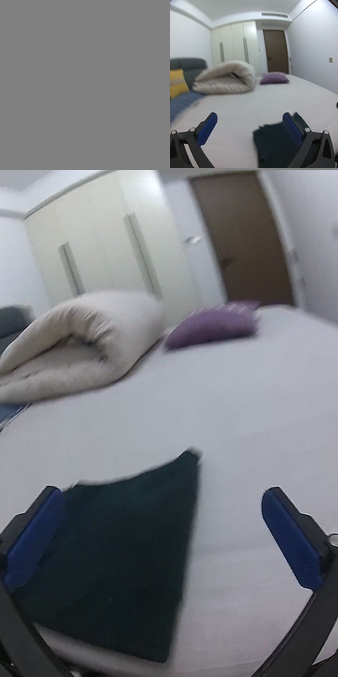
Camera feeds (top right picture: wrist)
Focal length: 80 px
Question: Tell me the distance between the camera and the rolled white duvet at column 226, row 79.
Answer: ~36.5 inches

Question: Which sits closer to the camera, point column 306, row 38 or the purple cushion at column 274, row 78, in this frame?
Answer: The purple cushion at column 274, row 78

Question: Report the depth value at point column 224, row 65.
Answer: ~33.5 inches

Question: Need depth of point column 243, row 115 from the camera.
Answer: ~18.4 inches

Question: distance from camera to point column 295, row 53?
Answer: ~90.9 inches

Question: Roughly how much farther back than point column 224, row 103 is point column 223, row 25?
Answer: ~55.2 inches

Question: Point column 295, row 53 from the purple cushion at column 274, row 78, distance?
Answer: ~77.3 inches

